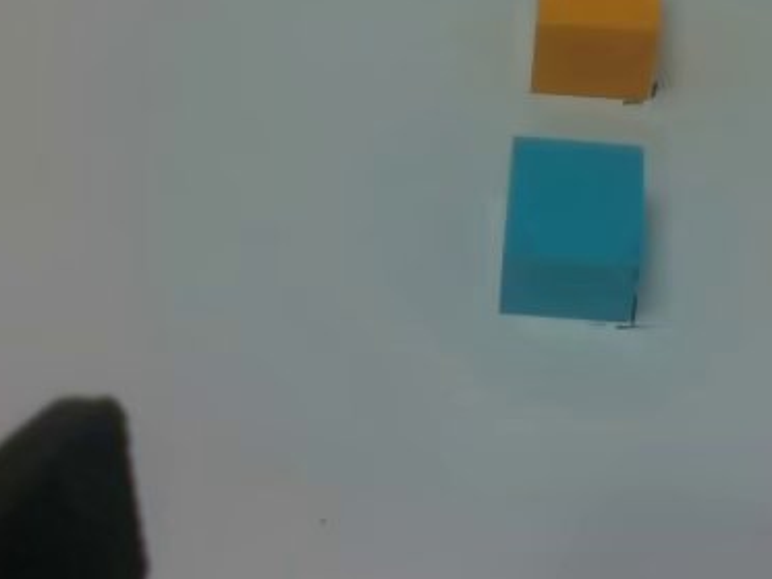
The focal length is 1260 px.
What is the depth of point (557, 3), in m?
0.411
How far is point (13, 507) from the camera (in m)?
0.095
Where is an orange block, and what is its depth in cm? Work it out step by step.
Position in the image: (596, 32)
Opposite edges: (539, 11), (659, 20)
Size in pixels = sqrt((659 - 539)^2 + (20 - 11)^2) = 120 px
True size: about 3.9 cm
Distance from the camera = focal length * true size / size in pixels = 1260 * 3.9 / 120 = 41.0 cm
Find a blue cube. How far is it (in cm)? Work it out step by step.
Position in the image: (573, 256)
Opposite edges: (568, 316), (583, 142)
Size in pixels = sqrt((583 - 568)^2 + (316 - 142)^2) = 175 px
True size: about 5.4 cm
Distance from the camera = focal length * true size / size in pixels = 1260 * 5.4 / 175 = 38.9 cm
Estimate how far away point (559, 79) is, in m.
0.434
